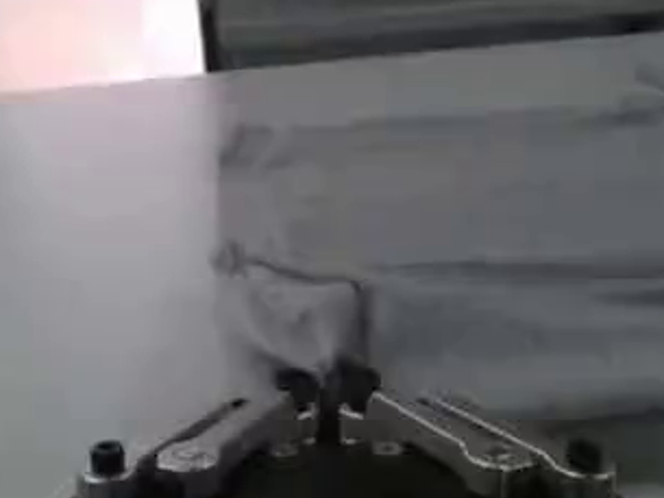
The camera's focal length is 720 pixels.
| distance camera to the spot at pixel (482, 244) | 14 inches. |
| greater camera distance (the spot at pixel (466, 20), the shirt at (560, 275)) | The spot at pixel (466, 20). |
| camera-to-spot at pixel (345, 7) distance | 48 inches. |
| camera range to the spot at pixel (464, 105) | 21 inches. |
| the spot at pixel (231, 88) distance from viewpoint | 24 inches. |
